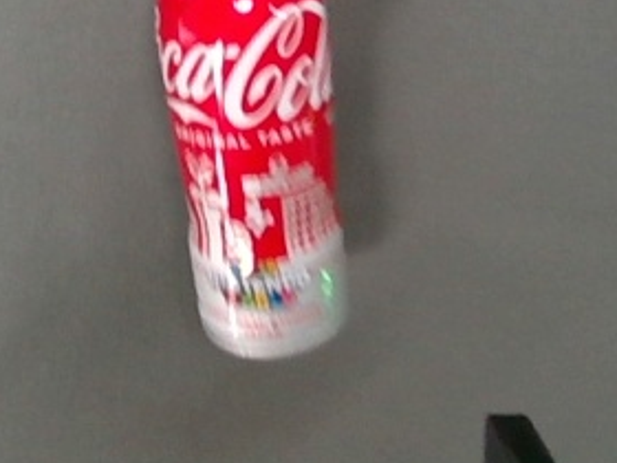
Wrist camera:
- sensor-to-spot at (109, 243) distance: 30.7 cm
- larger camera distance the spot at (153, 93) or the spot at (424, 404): the spot at (424, 404)
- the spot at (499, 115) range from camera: 30.3 cm
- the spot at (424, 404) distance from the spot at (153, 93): 17.4 cm
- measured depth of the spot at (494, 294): 34.0 cm
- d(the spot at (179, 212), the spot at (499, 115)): 11.9 cm
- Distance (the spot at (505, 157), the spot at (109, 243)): 14.7 cm
